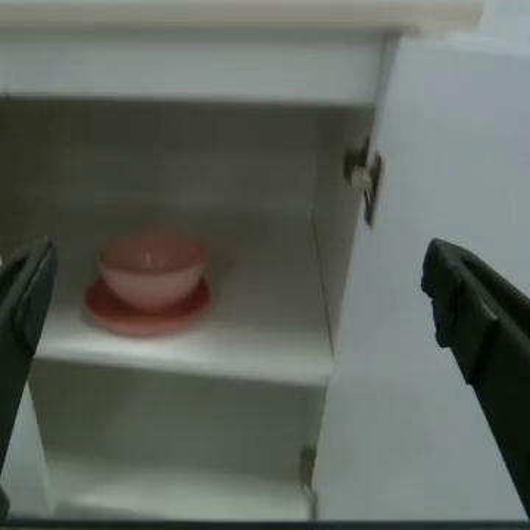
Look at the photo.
Width across the pink bowl at <150, 259>, please. Roughly is fine. -> approx. 0.12 m
i need the depth for the pink bowl at <150, 259>
Roughly is fine. -> approx. 0.67 m
